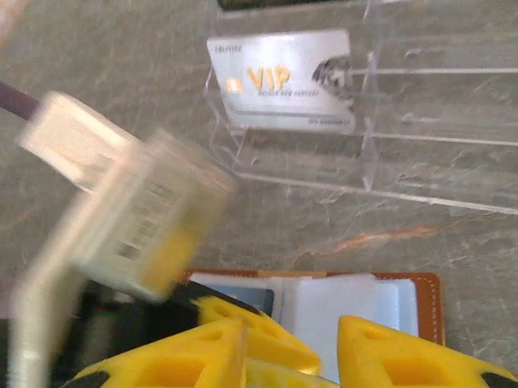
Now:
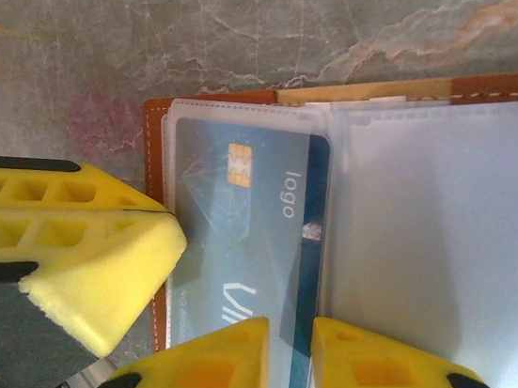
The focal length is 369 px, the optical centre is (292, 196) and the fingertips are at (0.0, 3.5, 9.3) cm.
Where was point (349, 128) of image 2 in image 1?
[291, 287]
